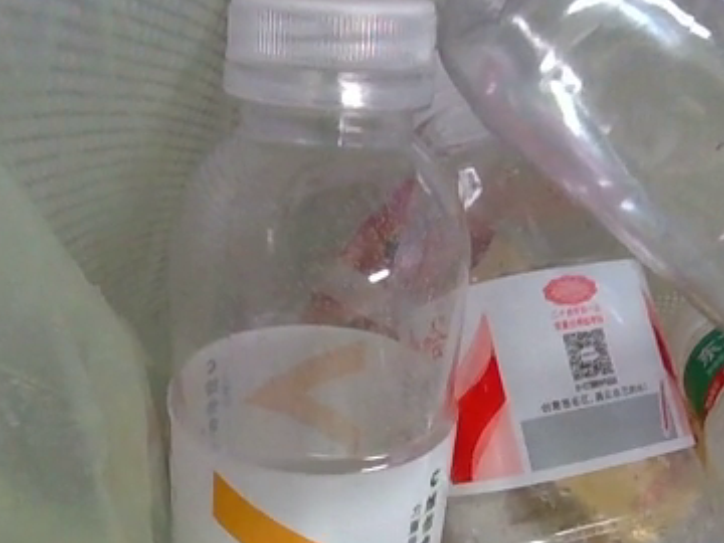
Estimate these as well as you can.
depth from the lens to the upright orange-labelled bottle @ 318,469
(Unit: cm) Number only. 15.7
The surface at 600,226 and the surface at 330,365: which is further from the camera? surface at 600,226
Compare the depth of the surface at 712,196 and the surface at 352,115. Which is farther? surface at 712,196
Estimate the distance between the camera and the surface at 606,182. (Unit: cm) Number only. 17.5
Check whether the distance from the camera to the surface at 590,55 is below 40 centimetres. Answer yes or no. yes
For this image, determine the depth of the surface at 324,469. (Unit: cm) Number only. 15.8
